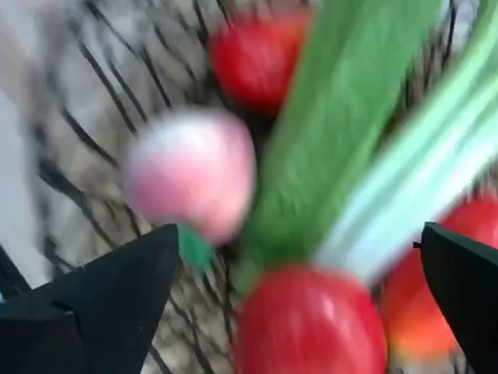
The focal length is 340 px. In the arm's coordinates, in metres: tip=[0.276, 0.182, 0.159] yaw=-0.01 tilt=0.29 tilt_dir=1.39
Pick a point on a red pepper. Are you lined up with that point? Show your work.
Red pepper: pixel (256, 47)
Where the gripper would land: (288, 213)
Offset right in the image ≈ -0.017 m
Offset up in the image ≈ 0.095 m
Image right, in the arm's axes = (cos(yaw), sin(yaw)) = (cos(-0.01), sin(-0.01)) = (1.000, -0.010)
Image up, in the arm's axes = (-sin(yaw), cos(yaw)) = (0.010, 1.000)
Move = offset right × image right + offset up × image up = -0.017 × (1.000, -0.010) + 0.095 × (0.010, 1.000) = (-0.016, 0.095) m
Target = tip + move = (0.276, 0.182) + (-0.016, 0.095) = (0.260, 0.277) m
Distance to move = √((-0.016)² + 0.095²) = 0.096 m
Lined up (within 0.02 m)? 0.096 ≥ 0.02, so no
